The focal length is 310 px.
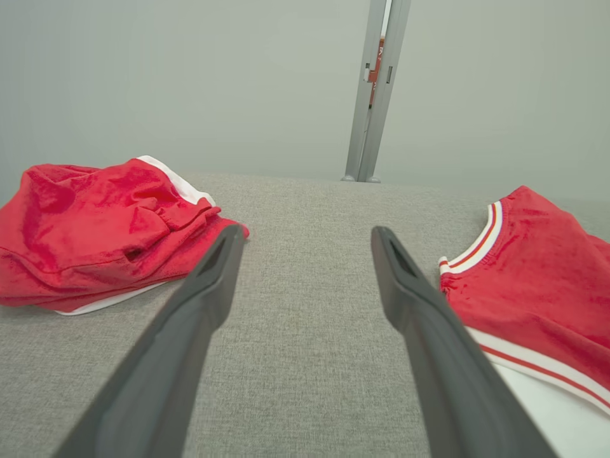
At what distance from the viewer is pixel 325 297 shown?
9.89 inches

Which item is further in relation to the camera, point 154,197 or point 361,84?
point 361,84

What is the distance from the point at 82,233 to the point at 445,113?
73.4cm

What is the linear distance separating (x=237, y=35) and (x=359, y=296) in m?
0.589

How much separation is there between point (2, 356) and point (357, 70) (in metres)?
0.696

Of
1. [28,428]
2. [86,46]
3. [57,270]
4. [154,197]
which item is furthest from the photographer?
[86,46]

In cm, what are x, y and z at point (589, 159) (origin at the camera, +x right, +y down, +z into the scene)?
(73.6, -17.8, 78.6)

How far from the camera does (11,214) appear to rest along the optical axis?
0.699 ft

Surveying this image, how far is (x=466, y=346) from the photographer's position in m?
0.066

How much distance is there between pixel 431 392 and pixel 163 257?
0.717 feet

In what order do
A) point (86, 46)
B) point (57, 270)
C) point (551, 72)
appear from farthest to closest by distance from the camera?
point (551, 72)
point (86, 46)
point (57, 270)

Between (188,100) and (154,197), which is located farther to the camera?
(188,100)

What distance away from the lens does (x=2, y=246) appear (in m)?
0.199

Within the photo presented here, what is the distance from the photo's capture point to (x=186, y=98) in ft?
2.156

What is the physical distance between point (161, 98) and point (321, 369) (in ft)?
2.200

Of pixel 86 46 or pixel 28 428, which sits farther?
pixel 86 46

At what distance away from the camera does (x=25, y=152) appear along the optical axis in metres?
0.691

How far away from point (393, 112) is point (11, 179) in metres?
0.944

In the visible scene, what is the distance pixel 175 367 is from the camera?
0.063 meters

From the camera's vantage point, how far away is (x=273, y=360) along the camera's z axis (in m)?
0.206

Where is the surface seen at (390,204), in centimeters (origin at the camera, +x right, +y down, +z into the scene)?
(10.7, -3.1, 39.3)

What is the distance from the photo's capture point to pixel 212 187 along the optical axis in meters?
0.407

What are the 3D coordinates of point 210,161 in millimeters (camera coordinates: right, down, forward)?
(-230, -164, 738)
